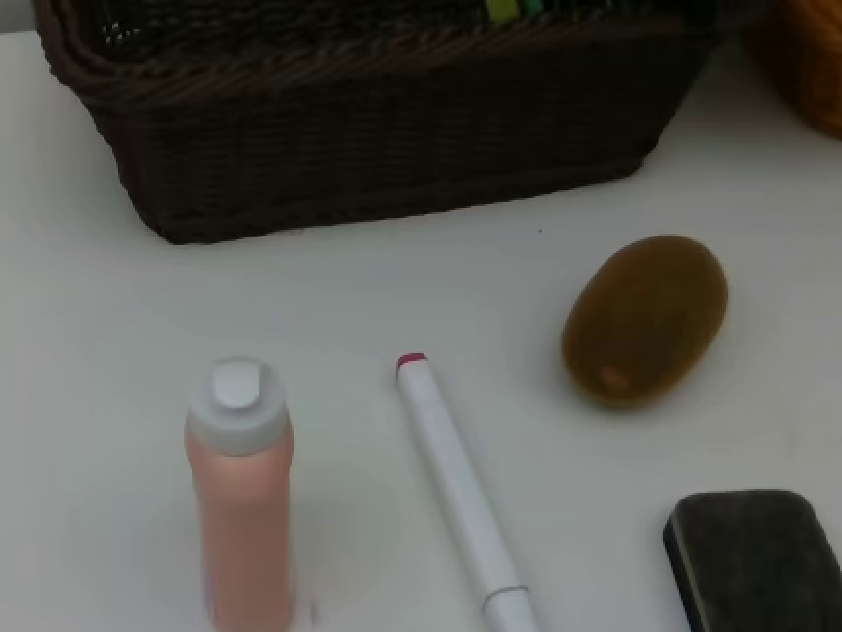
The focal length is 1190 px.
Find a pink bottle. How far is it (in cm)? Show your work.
Position in the image: (244, 507)
Opposite edges: (197, 500), (289, 500)
Size in pixels = 289 - 197 = 92 px
Real size: about 2.9 cm
Distance from the camera = focal length * real size / size in pixels = 1190 * 2.9 / 92 = 37.5 cm
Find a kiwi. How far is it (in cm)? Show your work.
Position in the image: (646, 318)
Opposite edges: (581, 392), (707, 248)
Size in pixels = sqrt((707 - 581)^2 + (392 - 248)^2) = 191 px
Real size: about 7.5 cm
Distance from the camera = focal length * real size / size in pixels = 1190 * 7.5 / 191 = 46.7 cm
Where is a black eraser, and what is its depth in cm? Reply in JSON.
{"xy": [778, 619], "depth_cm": 41.2}
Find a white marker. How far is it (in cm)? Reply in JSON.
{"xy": [475, 519], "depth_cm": 44.4}
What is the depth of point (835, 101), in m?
0.579
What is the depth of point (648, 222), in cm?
56.3
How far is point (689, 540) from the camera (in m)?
0.435
